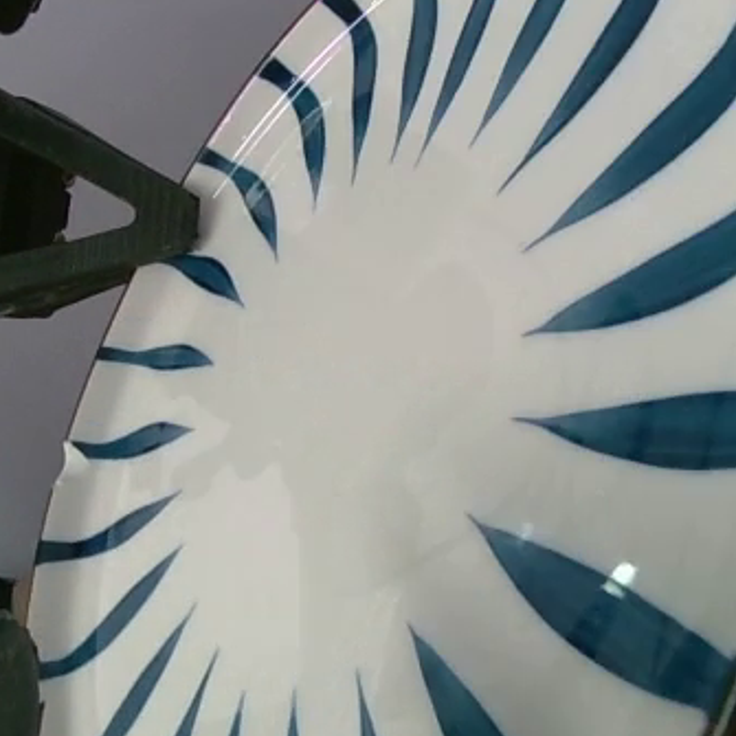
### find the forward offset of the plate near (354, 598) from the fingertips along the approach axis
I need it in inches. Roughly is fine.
approx. 1 in

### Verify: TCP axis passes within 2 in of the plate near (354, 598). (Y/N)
Y

